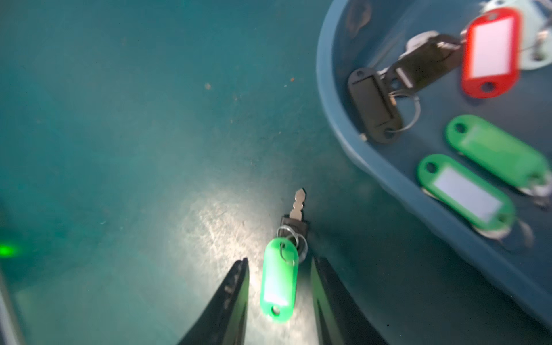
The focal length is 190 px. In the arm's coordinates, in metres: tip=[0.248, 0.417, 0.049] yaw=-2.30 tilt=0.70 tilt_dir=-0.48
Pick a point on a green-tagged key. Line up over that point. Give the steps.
Green-tagged key: pixel (279, 287)
Going straight down, the gripper lands at: (289, 268)
Offset right in the picture ≈ -0.006 m
Offset up in the picture ≈ -0.010 m
Picture right, in the arm's axes = (cos(yaw), sin(yaw)) = (cos(-2.30), sin(-2.30)) = (-0.666, -0.746)
Picture up, in the arm's axes = (-sin(yaw), cos(yaw)) = (0.746, -0.666)
Move = offset right × picture right + offset up × picture up = -0.006 × (-0.666, -0.746) + (-0.010) × (0.746, -0.666) = (-0.003, 0.011) m
Target = tip + move = (0.248, 0.417) + (-0.003, 0.011) = (0.245, 0.428) m
Distance to move = √((-0.003)² + 0.011²) = 0.011 m
Lined up already (within 0.02 m)? 0.011 < 0.02, so yes
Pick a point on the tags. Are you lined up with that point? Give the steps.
Tags: pixel (489, 54)
Going straight down, the gripper lands at: (289, 268)
Offset right in the picture ≈ 0.118 m
Offset up in the picture ≈ 0.114 m
Picture right, in the arm's axes = (cos(yaw), sin(yaw)) = (cos(-2.30), sin(-2.30)) = (-0.666, -0.746)
Picture up, in the arm's axes = (-sin(yaw), cos(yaw)) = (0.746, -0.666)
Move = offset right × picture right + offset up × picture up = 0.118 × (-0.666, -0.746) + 0.114 × (0.746, -0.666) = (0.006, -0.164) m
Target = tip + move = (0.248, 0.417) + (0.006, -0.164) = (0.254, 0.253) m
Distance to move = √(0.006² + (-0.164)²) = 0.164 m
Lined up (within 0.02 m)? 0.164 ≥ 0.02, so no
